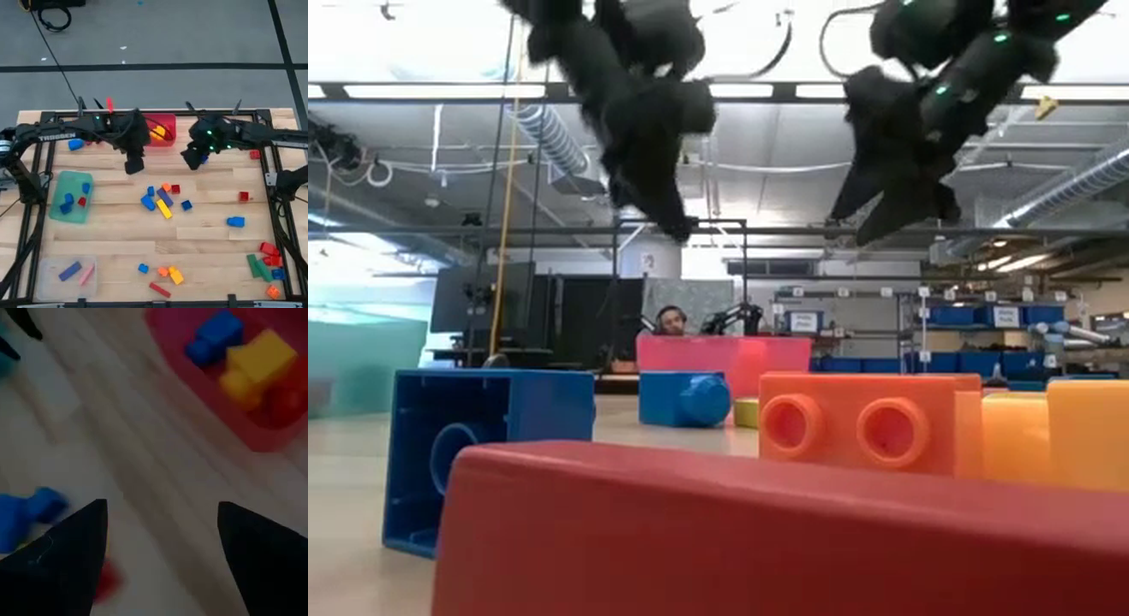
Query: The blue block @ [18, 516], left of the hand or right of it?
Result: To center on the blue block @ [18, 516], the arm must translate left.
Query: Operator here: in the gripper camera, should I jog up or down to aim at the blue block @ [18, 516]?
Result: For pointing at the blue block @ [18, 516], the required shift in the wrist image is down.
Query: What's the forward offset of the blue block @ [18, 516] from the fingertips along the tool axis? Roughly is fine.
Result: Looking down the gripper's axis, the fingertips are behind the blue block @ [18, 516] by 15 centimeters.
